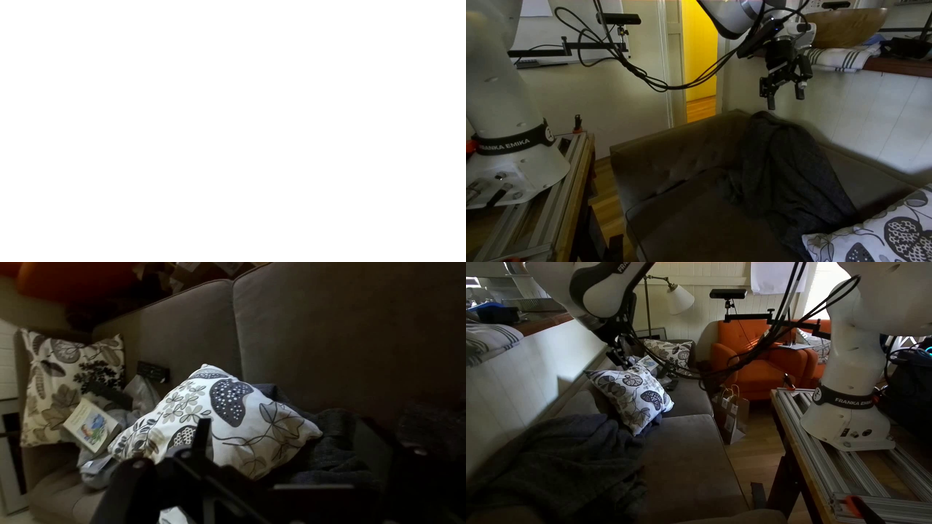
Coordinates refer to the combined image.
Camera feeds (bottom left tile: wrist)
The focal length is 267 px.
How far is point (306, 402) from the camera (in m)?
0.671
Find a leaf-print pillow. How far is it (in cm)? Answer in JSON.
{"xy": [233, 421], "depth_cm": 54.7}
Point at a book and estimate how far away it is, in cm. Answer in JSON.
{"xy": [93, 425], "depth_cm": 93.1}
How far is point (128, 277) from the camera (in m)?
1.140
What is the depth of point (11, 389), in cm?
116.3
